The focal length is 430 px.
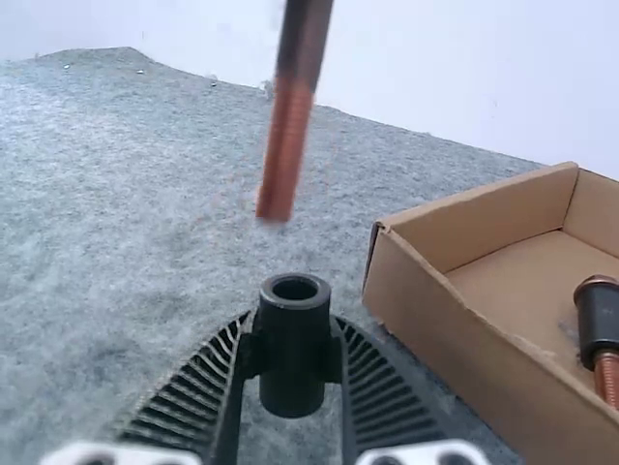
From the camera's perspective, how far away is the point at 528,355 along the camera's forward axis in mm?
118

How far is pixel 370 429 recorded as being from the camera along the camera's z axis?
3.16 inches

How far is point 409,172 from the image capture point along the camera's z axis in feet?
1.066

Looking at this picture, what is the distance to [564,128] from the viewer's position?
349 mm

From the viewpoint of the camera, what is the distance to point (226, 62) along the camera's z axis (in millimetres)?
514

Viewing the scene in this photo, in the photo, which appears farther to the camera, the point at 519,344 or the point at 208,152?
the point at 208,152

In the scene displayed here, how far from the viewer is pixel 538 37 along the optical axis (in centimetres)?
33.2

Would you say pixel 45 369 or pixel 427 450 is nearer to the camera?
pixel 427 450

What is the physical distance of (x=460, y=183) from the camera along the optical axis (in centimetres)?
31.6

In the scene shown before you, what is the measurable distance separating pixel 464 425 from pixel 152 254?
155 mm

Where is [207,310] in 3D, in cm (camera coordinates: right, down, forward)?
(-4.6, 3.2, 18.1)

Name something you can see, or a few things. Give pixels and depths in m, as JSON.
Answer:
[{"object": "black sleeve", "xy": [292, 359], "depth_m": 0.112}]

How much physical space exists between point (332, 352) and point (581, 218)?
203 mm

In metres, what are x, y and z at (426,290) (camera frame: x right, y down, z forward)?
(0.036, 0.019, 0.147)

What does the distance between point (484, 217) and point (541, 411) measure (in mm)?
104

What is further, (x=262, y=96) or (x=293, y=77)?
(x=262, y=96)

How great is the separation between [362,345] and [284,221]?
0.037m

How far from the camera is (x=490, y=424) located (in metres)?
0.141
